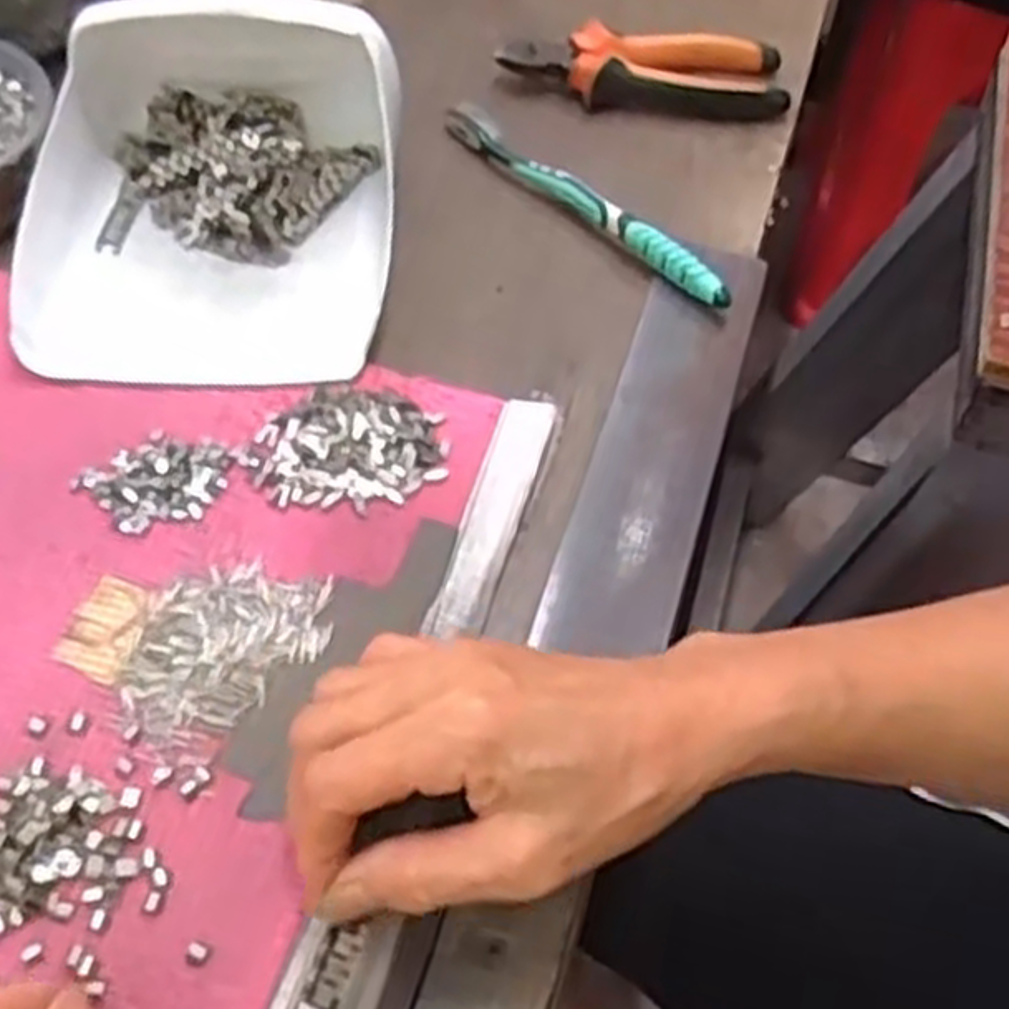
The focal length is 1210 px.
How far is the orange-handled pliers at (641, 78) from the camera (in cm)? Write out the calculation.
Edges: (494, 62), (784, 87)
True span across the view ≈ 15.5 cm
Span in pixels = √((784 − 494)² + (87 − 62)²) = 291 px
Distance = focal length × true span ÷ span in pixels = 1210 × 15.5 ÷ 291 = 64.5 cm
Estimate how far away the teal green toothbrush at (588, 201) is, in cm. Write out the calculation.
Edges: (447, 113), (730, 302)
True span across the view ≈ 16.3 cm
Span in pixels = √((730 − 447)² + (302 − 113)²) = 340 px
Distance = focal length × true span ÷ span in pixels = 1210 × 16.3 ÷ 340 = 58.0 cm
